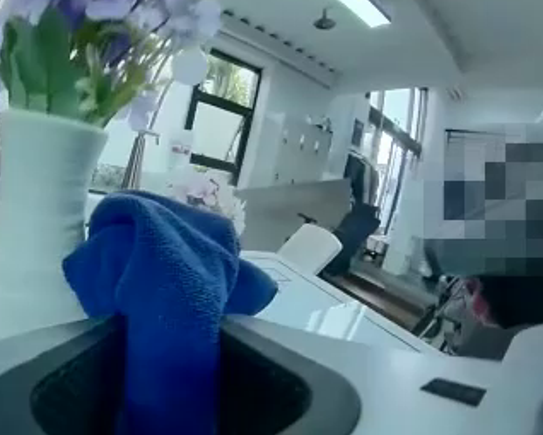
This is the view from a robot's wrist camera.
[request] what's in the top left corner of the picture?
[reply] it's a bunch of purple and white flowers with green leaves.
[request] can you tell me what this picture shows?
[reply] a gripper is holding a bunched blue cloth over a white table, with a vase of flowers on the left and a bright room with windows behind.
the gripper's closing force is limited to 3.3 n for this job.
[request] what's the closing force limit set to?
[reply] 3.3 n
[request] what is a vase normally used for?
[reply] holding flowers
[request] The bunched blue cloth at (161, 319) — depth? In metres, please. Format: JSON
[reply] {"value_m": 0.08}
